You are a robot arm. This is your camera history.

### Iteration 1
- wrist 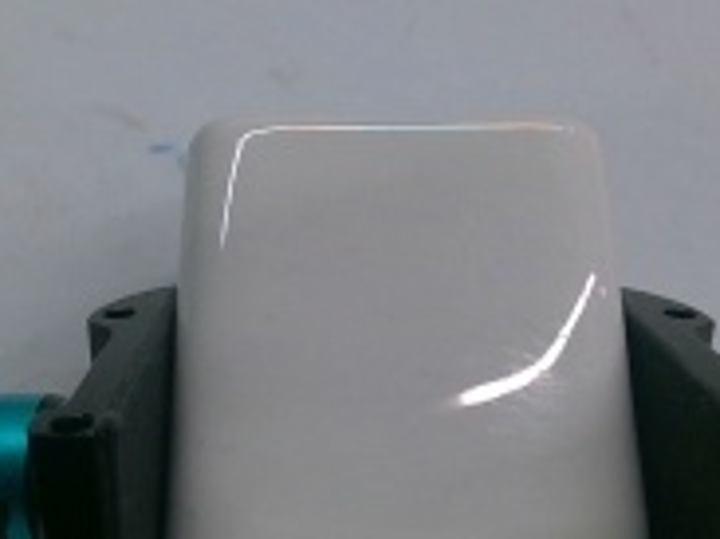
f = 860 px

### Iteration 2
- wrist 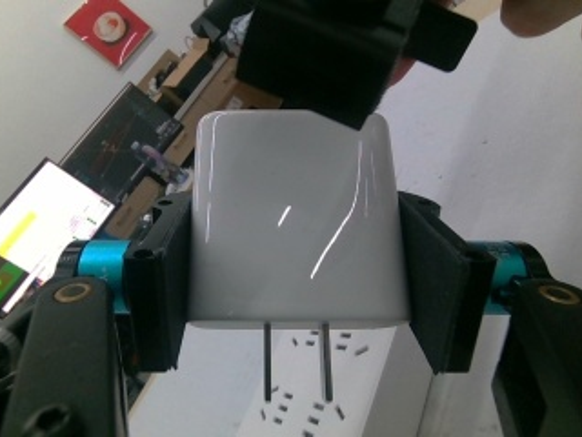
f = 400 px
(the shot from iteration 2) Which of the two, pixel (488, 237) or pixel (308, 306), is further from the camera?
Pixel (488, 237).

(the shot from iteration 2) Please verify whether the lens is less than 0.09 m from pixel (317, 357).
No.

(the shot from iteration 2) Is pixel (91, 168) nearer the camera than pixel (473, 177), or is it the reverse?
Pixel (473, 177).

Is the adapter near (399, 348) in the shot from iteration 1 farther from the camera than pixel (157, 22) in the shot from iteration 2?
No.

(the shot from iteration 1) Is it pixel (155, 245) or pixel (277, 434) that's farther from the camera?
Pixel (155, 245).

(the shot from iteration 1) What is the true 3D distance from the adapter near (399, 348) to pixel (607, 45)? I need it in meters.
0.086 m.

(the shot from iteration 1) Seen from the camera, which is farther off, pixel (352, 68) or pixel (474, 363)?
Pixel (352, 68).

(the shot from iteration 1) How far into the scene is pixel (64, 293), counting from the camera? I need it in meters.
0.121 m.

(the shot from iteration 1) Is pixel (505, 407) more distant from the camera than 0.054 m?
Yes.

